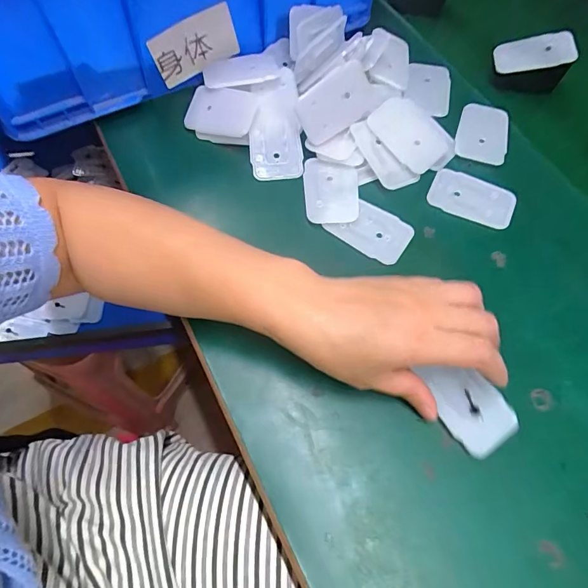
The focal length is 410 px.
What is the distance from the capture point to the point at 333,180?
0.35 metres

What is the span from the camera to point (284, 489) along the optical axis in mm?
255

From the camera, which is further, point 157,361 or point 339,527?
point 157,361

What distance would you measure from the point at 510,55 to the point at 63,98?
42.7 centimetres

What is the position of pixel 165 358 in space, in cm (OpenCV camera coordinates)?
(-34.5, 17.3, 109.9)

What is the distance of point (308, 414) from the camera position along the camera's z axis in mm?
273

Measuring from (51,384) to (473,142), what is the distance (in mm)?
882

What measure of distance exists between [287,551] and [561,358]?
22.7 cm

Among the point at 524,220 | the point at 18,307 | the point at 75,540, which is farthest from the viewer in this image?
the point at 524,220

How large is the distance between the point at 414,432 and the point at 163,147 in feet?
1.06

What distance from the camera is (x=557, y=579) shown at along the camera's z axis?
0.23 meters

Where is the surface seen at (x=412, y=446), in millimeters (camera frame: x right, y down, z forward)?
(76, 98, 263)

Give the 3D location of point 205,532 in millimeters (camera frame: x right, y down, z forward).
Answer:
(-68, 184, 315)

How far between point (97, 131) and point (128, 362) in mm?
808

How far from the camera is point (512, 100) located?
0.44 metres

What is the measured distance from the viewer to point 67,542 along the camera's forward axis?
0.30m

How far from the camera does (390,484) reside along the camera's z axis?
0.835 feet

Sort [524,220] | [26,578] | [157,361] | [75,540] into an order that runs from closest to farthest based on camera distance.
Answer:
[26,578] → [75,540] → [524,220] → [157,361]

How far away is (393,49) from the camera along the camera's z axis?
38.6 cm

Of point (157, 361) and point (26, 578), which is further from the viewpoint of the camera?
point (157, 361)

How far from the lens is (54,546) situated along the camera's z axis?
29.8 cm

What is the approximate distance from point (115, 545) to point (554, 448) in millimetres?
318

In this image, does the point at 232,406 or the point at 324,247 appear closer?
the point at 232,406
